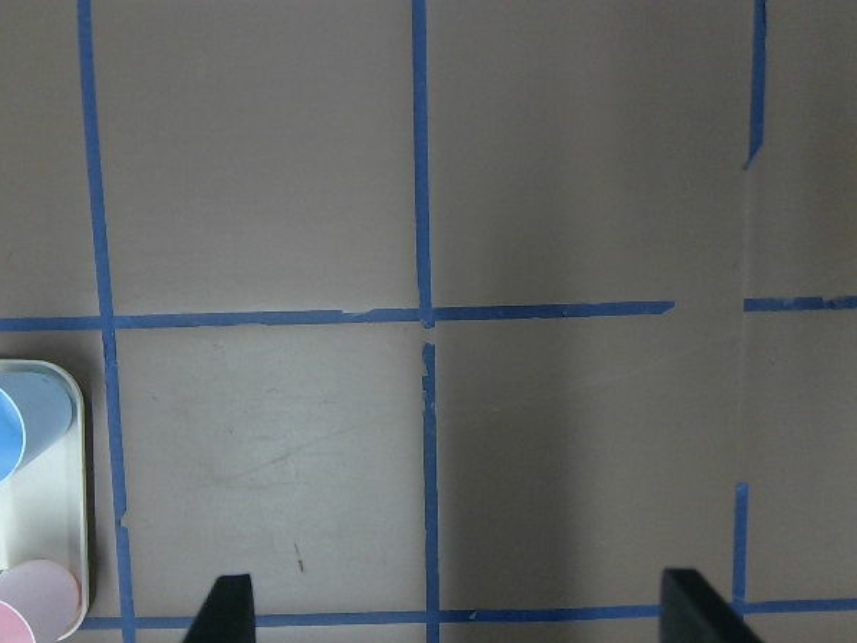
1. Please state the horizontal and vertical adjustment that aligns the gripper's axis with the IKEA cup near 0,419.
Left by 31.0 cm and down by 3.3 cm.
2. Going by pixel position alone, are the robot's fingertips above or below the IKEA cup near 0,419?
Below.
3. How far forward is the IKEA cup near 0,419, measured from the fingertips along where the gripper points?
32.4 cm.
